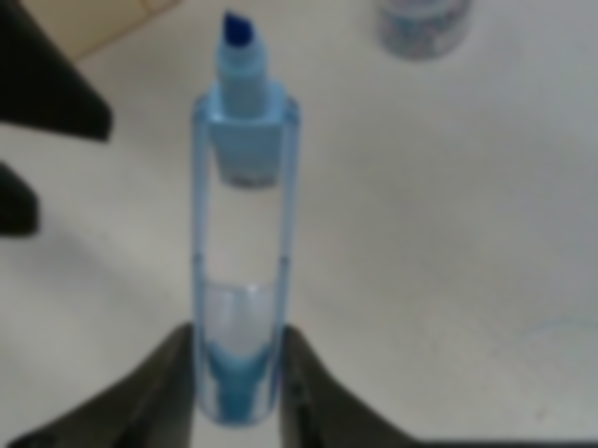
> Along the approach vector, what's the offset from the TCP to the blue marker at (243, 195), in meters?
about 0.020m
